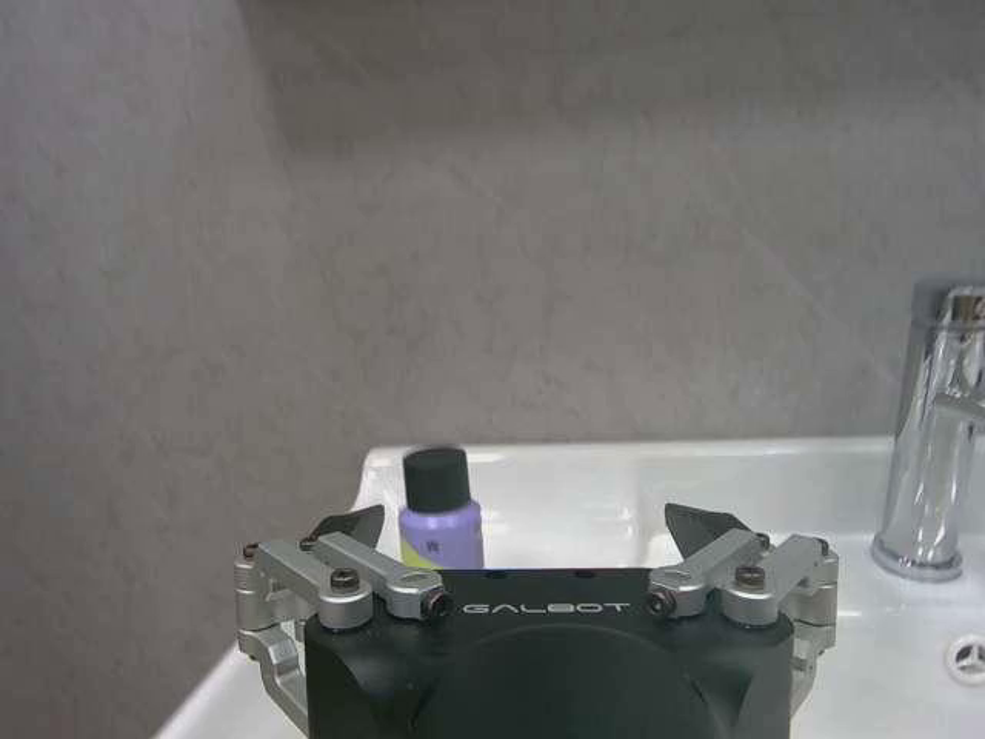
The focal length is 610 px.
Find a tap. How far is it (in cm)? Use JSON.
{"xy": [942, 401], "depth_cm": 36.9}
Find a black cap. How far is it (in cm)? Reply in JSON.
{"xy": [436, 470], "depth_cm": 30.8}
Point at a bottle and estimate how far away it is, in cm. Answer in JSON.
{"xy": [442, 516], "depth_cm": 31.0}
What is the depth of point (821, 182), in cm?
42.0
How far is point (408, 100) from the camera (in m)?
0.445
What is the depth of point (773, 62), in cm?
40.7
